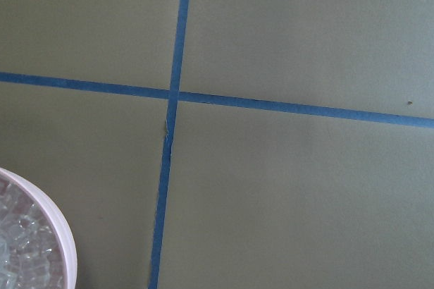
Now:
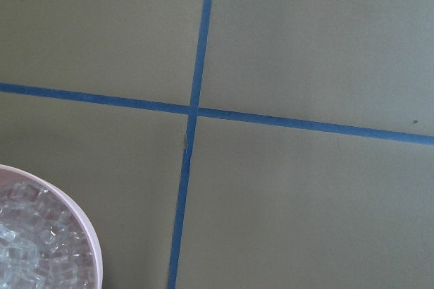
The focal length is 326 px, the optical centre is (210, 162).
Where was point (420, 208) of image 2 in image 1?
[415, 194]
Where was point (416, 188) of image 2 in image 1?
[411, 173]
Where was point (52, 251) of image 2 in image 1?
[22, 246]
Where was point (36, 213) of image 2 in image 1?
[5, 207]
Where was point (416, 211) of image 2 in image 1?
[410, 197]
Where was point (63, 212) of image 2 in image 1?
[33, 205]
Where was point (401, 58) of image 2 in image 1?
[395, 35]
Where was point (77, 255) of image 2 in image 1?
[50, 250]
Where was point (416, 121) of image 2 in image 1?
[410, 102]
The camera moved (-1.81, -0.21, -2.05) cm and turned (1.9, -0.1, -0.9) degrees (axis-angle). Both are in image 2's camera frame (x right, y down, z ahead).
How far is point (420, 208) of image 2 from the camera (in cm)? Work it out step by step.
In image 1: (415, 194)
Lens distortion: small
Without the rotation = (415, 194) rotated by (-1.9, 0.1, 0.9) degrees = (416, 208)
Shift in x = 416 − 420 = -4 px, too small to triangulate
Depth by eye ≈ 37.7 cm
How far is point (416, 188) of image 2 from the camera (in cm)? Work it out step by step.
In image 1: (411, 173)
Lens distortion: small
Without the rotation = (411, 173) rotated by (-1.9, 0.1, 0.9) degrees = (412, 187)
Shift in x = 412 − 416 = -4 px, too small to triangulate
Depth by eye ≈ 37.9 cm
